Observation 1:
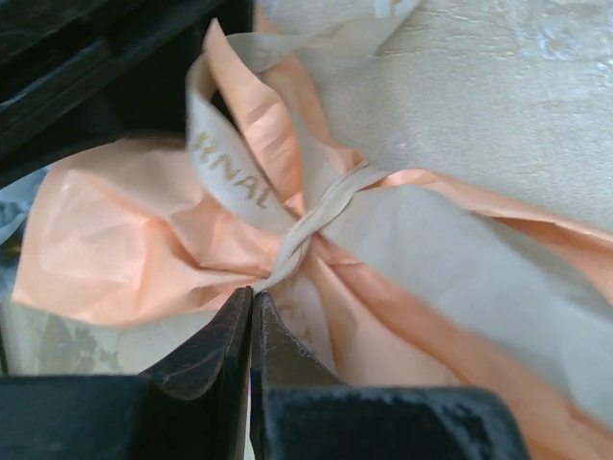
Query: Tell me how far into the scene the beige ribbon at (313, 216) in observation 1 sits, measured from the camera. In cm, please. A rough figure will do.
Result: That's 15 centimetres.
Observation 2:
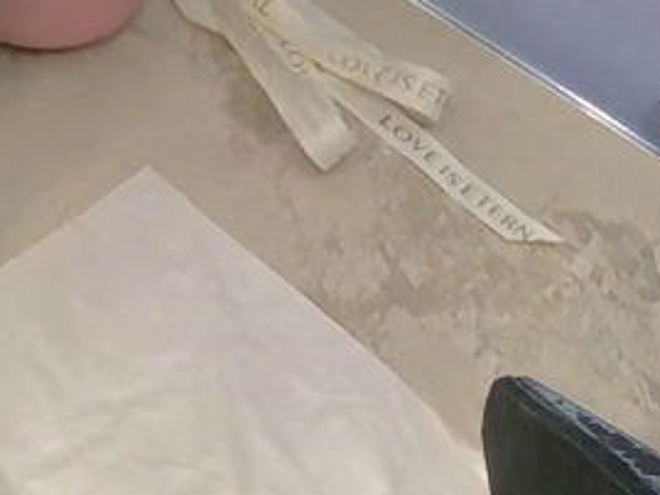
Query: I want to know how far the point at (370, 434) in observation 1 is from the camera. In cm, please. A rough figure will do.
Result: The depth is 3 centimetres.
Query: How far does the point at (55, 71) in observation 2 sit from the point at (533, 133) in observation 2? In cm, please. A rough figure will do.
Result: About 29 centimetres.
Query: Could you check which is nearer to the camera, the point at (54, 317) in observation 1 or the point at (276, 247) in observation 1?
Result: The point at (276, 247) in observation 1 is the nearer one.
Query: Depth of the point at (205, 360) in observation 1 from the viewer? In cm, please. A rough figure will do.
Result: The depth is 8 centimetres.
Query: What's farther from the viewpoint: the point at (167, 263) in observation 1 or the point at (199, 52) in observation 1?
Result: The point at (167, 263) in observation 1 is farther.
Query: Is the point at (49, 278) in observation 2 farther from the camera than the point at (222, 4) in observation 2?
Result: No.
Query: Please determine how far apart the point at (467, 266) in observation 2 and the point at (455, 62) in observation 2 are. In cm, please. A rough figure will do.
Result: About 16 centimetres apart.
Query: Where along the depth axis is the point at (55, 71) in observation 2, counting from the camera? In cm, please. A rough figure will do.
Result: Its depth is about 56 centimetres.
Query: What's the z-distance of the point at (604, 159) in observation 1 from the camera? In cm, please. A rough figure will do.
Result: Estimated at 17 centimetres.
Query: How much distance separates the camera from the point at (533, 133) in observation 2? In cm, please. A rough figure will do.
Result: Looks like 66 centimetres.
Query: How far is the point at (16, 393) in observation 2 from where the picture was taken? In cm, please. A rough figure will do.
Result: Somewhere near 44 centimetres.
